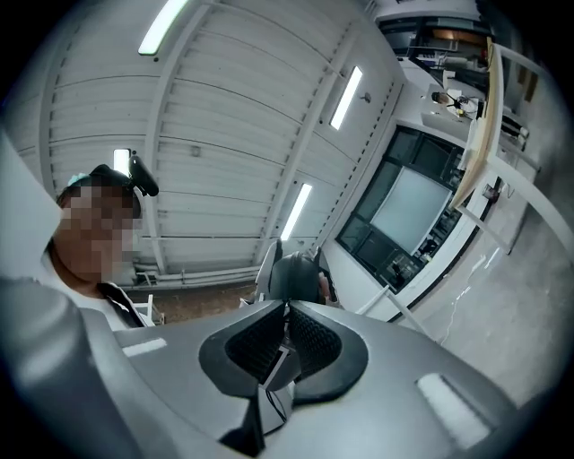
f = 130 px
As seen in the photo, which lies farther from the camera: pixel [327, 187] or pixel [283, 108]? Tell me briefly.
Comparing pixel [283, 108] and pixel [327, 187], the more distant object is pixel [327, 187].
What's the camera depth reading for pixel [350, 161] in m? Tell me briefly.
Pixel [350, 161] appears at a camera distance of 2.61 m.
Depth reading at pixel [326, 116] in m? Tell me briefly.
The distance from the camera to pixel [326, 116] is 1.77 m.
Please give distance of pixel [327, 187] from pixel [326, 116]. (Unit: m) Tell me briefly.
Straight-line distance, pixel [327, 187] to pixel [326, 116]: 1.41 m.
